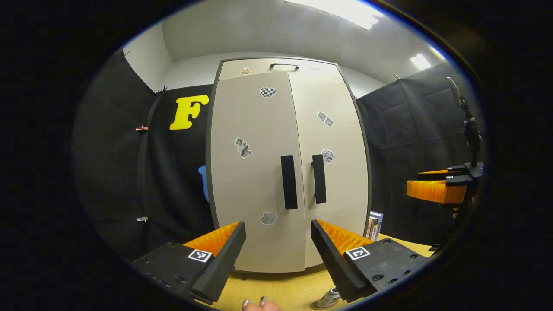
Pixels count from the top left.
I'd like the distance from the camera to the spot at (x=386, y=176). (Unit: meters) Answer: 0.88 m
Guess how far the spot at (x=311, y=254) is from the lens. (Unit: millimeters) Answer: 327 mm
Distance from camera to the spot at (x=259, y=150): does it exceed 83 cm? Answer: nope
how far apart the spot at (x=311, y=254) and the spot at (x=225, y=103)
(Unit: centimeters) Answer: 63 cm
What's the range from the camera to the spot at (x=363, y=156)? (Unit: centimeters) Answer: 40 cm
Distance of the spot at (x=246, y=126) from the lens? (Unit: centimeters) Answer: 39 cm
